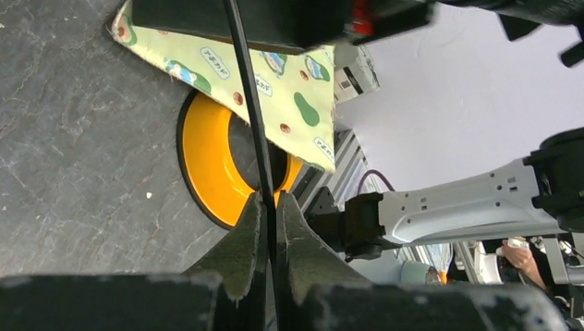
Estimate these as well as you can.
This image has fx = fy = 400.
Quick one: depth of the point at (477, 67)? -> About 28.3 in from the camera.
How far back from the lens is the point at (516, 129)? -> That's 29.7 in.
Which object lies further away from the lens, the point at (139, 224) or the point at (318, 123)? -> The point at (318, 123) is deeper.
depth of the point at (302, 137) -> Depth: 21.9 in.
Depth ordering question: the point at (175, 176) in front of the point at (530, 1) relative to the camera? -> Nope.
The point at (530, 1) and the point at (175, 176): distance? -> About 15.0 in, straight-line.
